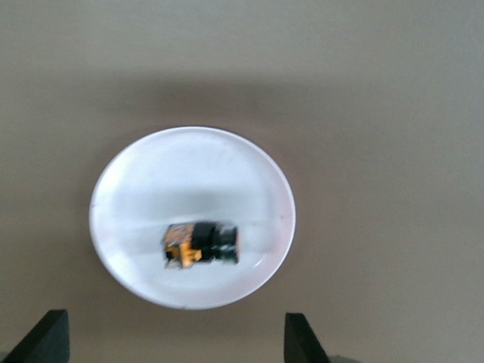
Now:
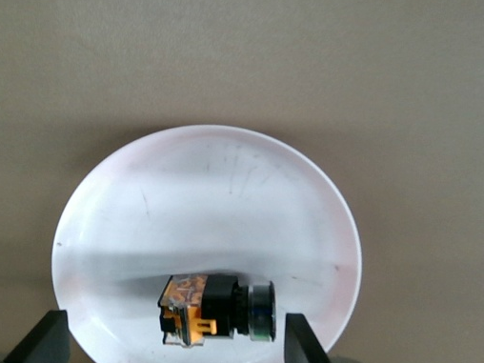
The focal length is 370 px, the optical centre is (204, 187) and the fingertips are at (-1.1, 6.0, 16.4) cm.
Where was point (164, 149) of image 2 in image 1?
[163, 140]
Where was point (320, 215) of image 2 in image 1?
[270, 183]
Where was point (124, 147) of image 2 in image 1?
[136, 141]
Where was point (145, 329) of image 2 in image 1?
[154, 259]
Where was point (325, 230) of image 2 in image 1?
[272, 192]
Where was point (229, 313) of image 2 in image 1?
[208, 245]
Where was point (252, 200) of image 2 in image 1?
[223, 172]
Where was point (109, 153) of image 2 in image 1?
[126, 145]
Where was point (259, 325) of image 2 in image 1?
[228, 254]
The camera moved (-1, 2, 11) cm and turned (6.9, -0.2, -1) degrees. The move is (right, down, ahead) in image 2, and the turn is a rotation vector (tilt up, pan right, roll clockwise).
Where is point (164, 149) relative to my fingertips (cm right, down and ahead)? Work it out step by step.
In image 1: (163, 140)
Lens distortion: small
Without the rotation = (163, 140) rotated by (-6.9, 0.2, 1) degrees = (165, 184)
Parallax in y = 184 - 149 = 35 px
Pixels from centre = 184 - 187 = -3 px
Depth = (focal length * move down - pixels from centre * move ahead) / parallax = (370 * 2 - (-3) * 11) / 35 = (740 - (-33)) / 35 = 773 / 35 = 22.1 cm
Right of the camera = (x - centre x) * depth / focal length = (164 - 204) * 22.1 / 370 = -2.4 cm
Down from the camera = (y - centre y) * depth / focal length = (149 - 187) * 22.1 / 370 = -2.3 cm
Offset = (right, down, depth) - fingertips = (-2.4, -2.3, 22.1) - (-1.1, 6.0, 16.4) = (-1.3, -8.3, 5.7) cm
Is that point where the fingertips would close? no
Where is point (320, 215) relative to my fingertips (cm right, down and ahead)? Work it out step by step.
In image 1: (270, 183)
Lens distortion: small
Without the rotation = (270, 183) rotated by (-6.9, 0.2, 1) degrees = (271, 229)
Parallax in x = 271 - 320 = -49 px
Pixels from centre = 271 - 204 = 67 px
Depth = (focal length * move right - pixels from centre * move ahead) / parallax = (370 * (-1) - 67 * 11) / (-49) = (-370 - 737) / (-49) = -1107 / (-49) = 22.6 cm
Right of the camera = (x - centre x) * depth / focal length = (320 - 204) * 22.6 / 370 = 7.1 cm
Down from the camera = (y - centre y) * depth / focal length = (215 - 187) * 22.6 / 370 = 1.7 cm
Offset = (right, down, depth) - fingertips = (7.1, 1.7, 22.6) - (-1.1, 6.0, 16.4) = (8.2, -4.3, 6.2) cm
Is that point where the fingertips would close? no
